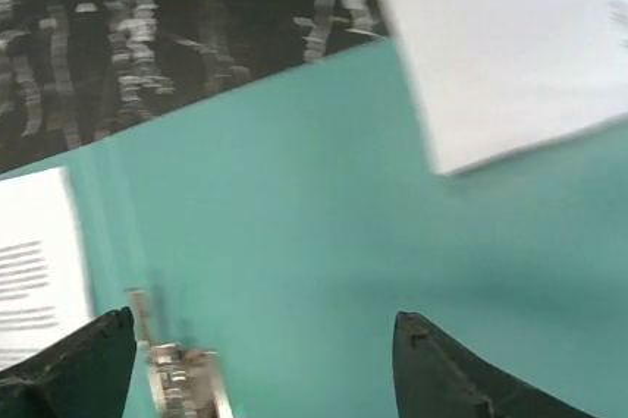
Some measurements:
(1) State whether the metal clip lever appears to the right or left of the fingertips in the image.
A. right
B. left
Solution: B. left
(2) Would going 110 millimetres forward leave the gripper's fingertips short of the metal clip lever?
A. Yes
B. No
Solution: B. No
